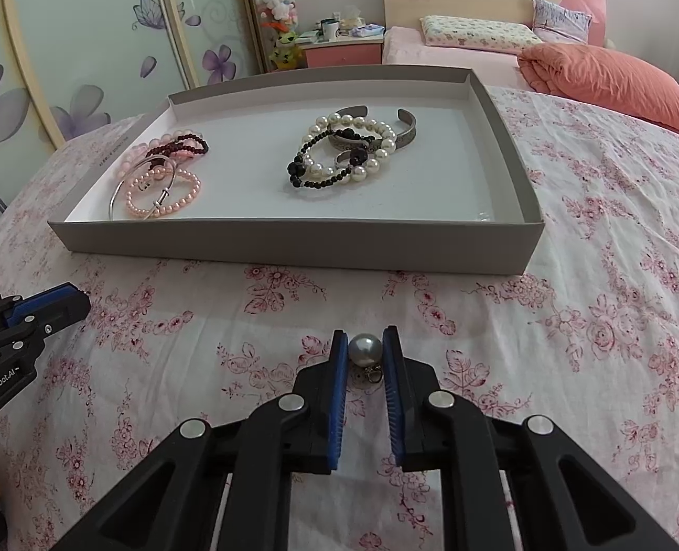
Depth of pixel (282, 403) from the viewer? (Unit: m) Its depth is about 0.079m.
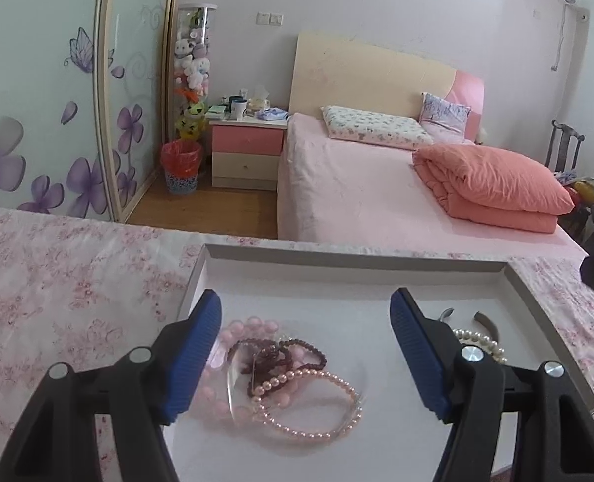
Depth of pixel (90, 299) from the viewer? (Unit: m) Its depth is about 0.223m.
